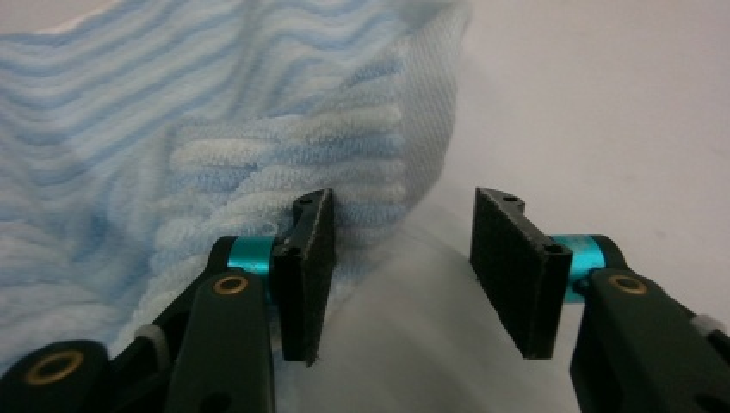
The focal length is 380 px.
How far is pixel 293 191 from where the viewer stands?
0.100 metres

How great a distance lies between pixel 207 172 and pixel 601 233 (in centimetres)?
11.5

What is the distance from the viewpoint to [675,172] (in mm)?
115

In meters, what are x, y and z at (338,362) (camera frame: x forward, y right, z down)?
(0.098, -0.007, 0.041)

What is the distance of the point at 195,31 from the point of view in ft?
0.517

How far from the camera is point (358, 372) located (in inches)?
3.79

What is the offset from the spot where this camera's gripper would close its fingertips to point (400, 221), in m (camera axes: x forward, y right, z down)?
(-0.003, 0.002, -0.002)

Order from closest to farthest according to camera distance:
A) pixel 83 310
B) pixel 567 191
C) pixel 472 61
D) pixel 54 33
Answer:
pixel 83 310, pixel 567 191, pixel 472 61, pixel 54 33

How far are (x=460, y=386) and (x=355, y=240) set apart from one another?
4.5 centimetres

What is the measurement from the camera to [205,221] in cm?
9.8

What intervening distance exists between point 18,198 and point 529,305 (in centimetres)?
14.1

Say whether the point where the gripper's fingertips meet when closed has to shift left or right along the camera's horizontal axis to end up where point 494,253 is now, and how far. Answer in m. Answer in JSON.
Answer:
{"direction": "right", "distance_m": 0.020}

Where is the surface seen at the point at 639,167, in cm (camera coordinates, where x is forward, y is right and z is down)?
(11.7, 8.7, -1.2)

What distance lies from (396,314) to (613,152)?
8.8 centimetres

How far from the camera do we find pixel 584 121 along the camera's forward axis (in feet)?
0.416

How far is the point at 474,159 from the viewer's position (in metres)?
0.123

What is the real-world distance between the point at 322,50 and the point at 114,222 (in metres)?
0.089

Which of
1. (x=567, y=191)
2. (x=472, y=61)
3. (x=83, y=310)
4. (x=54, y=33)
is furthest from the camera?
(x=54, y=33)

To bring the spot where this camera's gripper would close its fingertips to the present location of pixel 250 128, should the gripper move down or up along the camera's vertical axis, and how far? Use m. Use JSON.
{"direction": "up", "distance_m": 0.030}

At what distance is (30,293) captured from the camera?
9.4 centimetres

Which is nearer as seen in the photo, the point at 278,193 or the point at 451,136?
the point at 278,193

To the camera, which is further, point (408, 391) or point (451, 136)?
point (451, 136)

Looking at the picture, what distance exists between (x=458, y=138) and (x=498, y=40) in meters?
0.052

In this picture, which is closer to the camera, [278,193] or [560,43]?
[278,193]

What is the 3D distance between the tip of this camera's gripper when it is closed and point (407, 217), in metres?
0.005

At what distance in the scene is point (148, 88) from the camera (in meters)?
0.142

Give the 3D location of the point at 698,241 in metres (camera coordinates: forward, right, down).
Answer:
(0.105, 0.095, 0.010)
